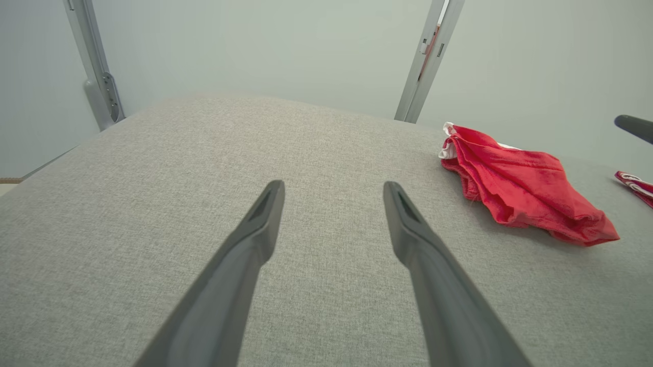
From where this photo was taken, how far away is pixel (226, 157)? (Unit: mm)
around 299 millimetres

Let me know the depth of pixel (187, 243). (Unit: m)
around 0.205 metres

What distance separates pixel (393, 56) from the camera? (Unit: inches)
around 27.9 inches

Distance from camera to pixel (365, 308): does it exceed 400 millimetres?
no

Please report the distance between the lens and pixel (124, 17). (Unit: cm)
around 71.5 centimetres

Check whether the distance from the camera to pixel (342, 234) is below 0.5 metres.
yes

